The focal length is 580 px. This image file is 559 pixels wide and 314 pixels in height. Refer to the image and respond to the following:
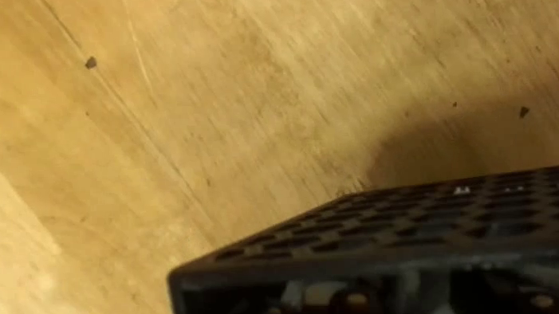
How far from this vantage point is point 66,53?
28.6 cm

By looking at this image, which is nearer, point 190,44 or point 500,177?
point 500,177

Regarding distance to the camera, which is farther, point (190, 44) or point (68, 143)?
point (68, 143)

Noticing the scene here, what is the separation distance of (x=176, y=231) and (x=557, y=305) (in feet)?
0.666

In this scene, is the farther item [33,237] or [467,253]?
[33,237]

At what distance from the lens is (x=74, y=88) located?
0.288 meters

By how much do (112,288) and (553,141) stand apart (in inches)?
8.89

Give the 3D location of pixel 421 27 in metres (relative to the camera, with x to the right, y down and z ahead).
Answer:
(0.059, -0.054, 0.244)

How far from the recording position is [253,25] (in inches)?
10.28

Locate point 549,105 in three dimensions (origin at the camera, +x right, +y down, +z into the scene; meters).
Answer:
(0.111, -0.021, 0.237)

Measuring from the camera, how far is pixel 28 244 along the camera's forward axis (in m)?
0.314

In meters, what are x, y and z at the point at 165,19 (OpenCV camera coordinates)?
(-0.051, -0.061, 0.271)

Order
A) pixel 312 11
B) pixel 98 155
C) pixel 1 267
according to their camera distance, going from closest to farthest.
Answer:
pixel 312 11 → pixel 98 155 → pixel 1 267

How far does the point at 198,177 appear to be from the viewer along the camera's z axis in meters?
0.282

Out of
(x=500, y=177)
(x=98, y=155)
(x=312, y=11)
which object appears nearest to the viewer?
(x=500, y=177)

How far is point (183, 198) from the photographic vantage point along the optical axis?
0.286 m

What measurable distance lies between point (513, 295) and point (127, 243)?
217 millimetres

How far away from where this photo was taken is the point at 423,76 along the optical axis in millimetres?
247

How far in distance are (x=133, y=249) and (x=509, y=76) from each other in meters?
0.196

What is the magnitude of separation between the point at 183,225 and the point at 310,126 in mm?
81

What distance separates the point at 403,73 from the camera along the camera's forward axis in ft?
0.817

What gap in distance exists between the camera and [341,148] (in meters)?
0.262

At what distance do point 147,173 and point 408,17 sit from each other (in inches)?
5.58
